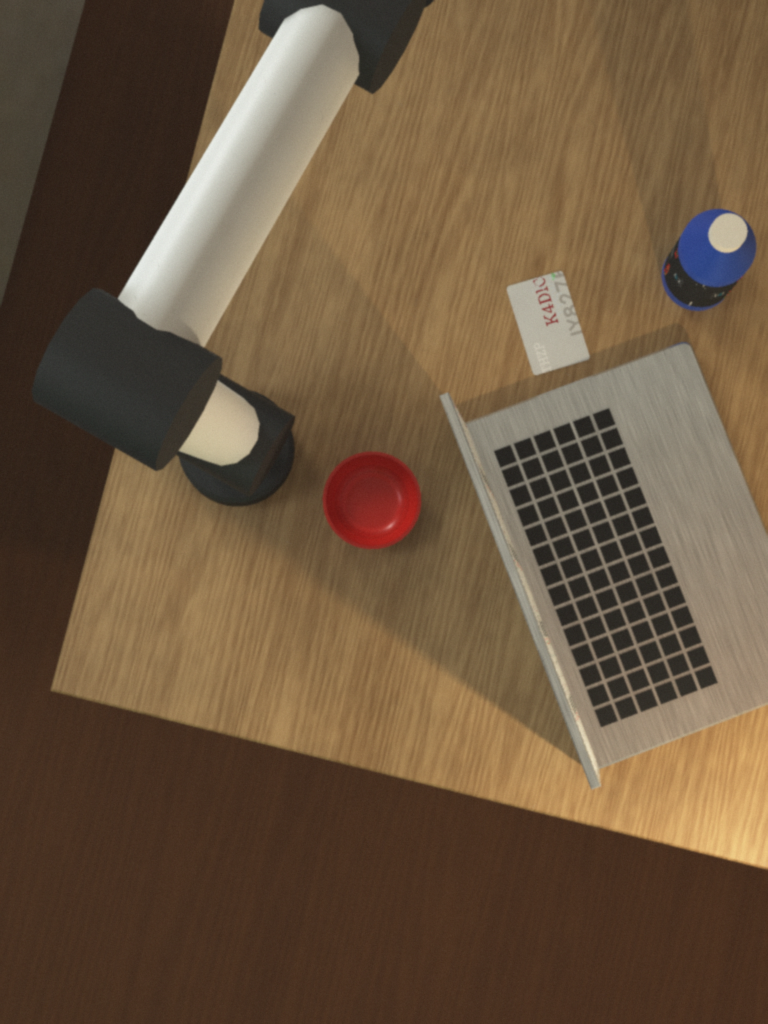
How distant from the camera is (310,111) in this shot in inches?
46.07

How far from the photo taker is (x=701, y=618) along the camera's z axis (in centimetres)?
165.4

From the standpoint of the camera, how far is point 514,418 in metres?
1.674

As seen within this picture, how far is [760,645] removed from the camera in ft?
5.419

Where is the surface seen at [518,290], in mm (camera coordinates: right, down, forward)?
(123, -202, 1699)

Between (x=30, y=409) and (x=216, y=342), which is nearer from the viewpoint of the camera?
(x=216, y=342)

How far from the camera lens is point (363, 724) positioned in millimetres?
1654

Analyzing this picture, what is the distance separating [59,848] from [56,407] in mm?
1271

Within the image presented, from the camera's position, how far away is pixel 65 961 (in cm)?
224.7

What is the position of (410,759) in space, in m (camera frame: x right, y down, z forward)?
(0.023, 0.219, 1.651)

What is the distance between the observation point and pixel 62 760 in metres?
2.274

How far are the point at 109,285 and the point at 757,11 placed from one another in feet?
3.086

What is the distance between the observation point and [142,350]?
1079mm

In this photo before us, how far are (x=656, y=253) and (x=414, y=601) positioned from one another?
0.388 metres

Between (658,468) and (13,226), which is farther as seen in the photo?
(13,226)

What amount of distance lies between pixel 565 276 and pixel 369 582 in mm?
332

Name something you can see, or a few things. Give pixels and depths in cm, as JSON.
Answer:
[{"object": "bowl", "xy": [371, 500], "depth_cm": 167.3}, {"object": "bottle", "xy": [708, 259], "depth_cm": 157.4}]
